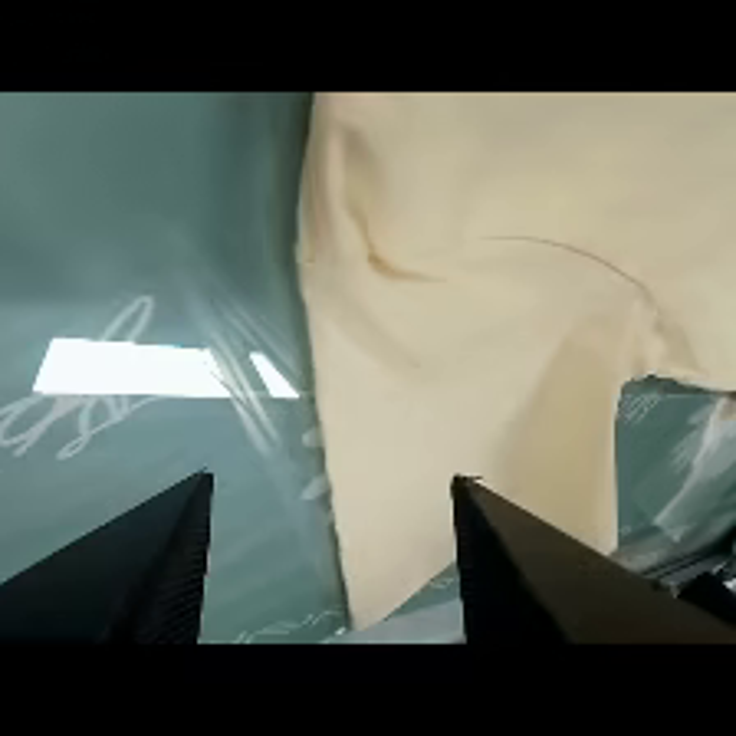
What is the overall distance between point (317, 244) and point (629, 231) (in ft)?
0.467

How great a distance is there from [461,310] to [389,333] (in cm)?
2.9

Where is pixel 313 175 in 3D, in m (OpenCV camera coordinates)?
(-0.007, -0.048, 0.185)

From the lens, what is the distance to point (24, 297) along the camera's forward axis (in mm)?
163

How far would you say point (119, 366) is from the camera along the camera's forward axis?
18.8 centimetres

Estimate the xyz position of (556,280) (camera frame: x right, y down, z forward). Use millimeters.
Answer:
(75, -35, 277)

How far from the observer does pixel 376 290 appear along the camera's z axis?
0.223 meters

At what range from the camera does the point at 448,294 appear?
0.802 ft

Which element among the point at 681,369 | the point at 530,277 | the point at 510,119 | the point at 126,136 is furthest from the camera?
the point at 681,369

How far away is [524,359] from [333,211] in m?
0.130

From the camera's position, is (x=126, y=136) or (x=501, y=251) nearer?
(x=126, y=136)

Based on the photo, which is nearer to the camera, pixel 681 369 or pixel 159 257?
pixel 159 257

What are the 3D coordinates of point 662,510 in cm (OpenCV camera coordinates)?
(22.2, 9.1, 55.0)

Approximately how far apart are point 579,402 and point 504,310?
9.7 centimetres

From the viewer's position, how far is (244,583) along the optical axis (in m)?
0.280

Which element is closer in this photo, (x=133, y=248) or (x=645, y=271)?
(x=133, y=248)

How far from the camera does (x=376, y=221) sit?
206mm

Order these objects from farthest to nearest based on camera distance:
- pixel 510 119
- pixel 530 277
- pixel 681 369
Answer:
1. pixel 681 369
2. pixel 530 277
3. pixel 510 119

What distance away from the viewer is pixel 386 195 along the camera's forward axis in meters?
0.201

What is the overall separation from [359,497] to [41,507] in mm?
123

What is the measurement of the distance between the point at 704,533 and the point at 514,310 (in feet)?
1.626

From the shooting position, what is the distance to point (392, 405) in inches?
10.42

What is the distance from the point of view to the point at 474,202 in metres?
0.225
